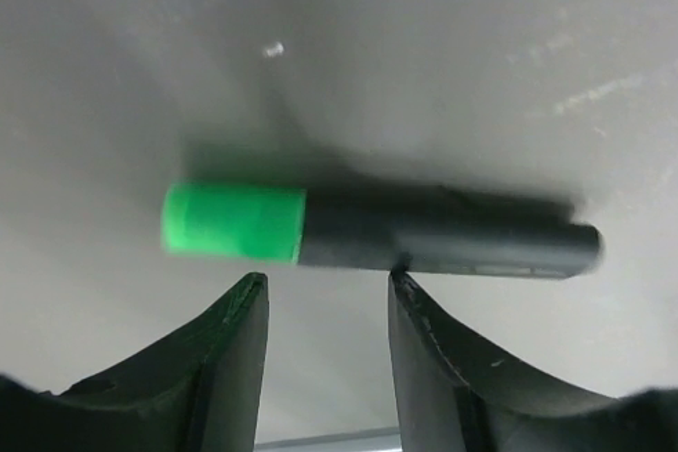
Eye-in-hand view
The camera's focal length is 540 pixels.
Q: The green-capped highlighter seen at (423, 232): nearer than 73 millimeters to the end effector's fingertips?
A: yes
